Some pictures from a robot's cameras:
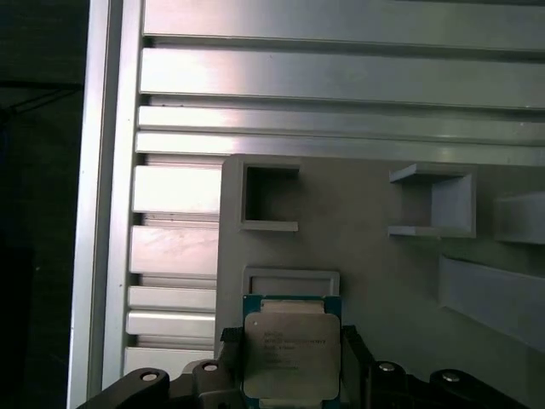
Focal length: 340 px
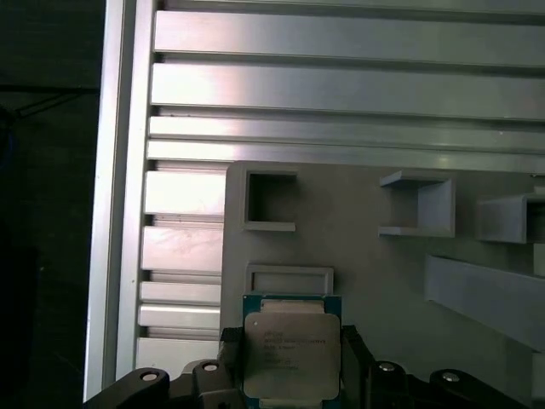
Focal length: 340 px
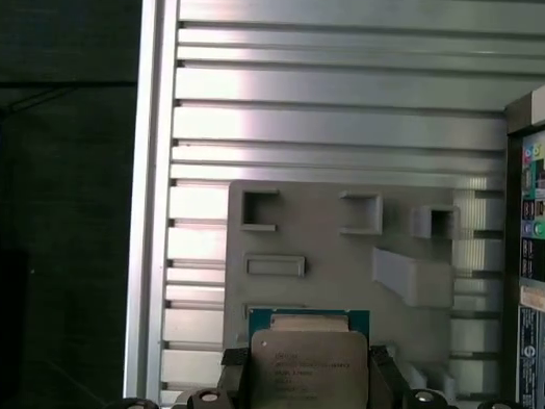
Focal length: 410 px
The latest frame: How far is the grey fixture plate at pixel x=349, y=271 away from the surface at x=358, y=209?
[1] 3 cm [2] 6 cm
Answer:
2
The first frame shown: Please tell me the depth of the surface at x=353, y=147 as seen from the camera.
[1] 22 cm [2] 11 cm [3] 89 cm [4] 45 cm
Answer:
1
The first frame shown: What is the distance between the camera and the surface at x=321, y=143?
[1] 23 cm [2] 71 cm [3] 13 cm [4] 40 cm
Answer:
1
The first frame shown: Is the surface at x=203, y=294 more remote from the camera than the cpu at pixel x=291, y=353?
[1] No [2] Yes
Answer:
2
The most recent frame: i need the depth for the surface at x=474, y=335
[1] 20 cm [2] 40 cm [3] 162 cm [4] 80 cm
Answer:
2
